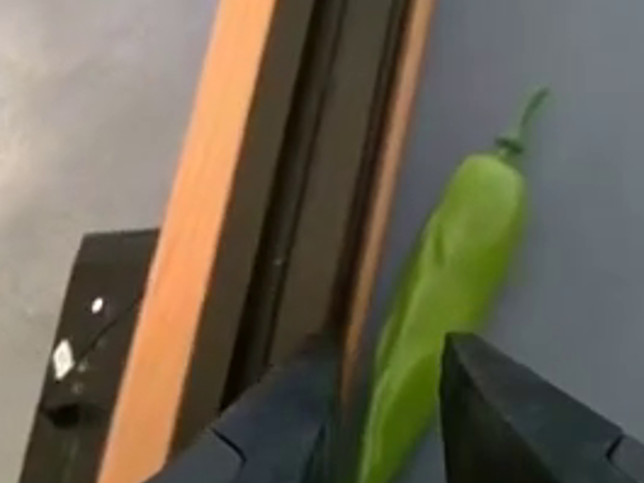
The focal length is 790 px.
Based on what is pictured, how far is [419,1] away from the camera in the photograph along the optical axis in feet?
0.455

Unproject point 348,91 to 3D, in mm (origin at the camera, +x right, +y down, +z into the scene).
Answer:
(4, -24, 126)

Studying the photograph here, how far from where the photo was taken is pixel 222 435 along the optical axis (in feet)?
0.232

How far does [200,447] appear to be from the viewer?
0.069 meters

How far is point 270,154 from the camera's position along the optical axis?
0.123m

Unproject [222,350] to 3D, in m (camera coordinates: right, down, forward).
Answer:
(-0.015, 0.016, 0.118)

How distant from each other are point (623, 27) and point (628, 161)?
0.024 metres

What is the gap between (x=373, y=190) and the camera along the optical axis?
0.130 m

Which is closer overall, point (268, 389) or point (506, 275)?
point (268, 389)

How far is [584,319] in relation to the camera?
126mm

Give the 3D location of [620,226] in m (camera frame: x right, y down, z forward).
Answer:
(0.049, -0.002, 0.128)

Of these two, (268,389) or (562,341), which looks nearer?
(268,389)

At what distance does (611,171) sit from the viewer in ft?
0.427

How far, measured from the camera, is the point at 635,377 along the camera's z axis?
12.3 centimetres

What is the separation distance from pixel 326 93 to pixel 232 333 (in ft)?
0.134

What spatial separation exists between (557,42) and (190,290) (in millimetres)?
76

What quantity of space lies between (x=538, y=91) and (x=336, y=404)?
0.248 ft

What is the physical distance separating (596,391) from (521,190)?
0.111ft

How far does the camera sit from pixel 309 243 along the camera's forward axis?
0.398 ft

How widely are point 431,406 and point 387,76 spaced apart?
0.177ft
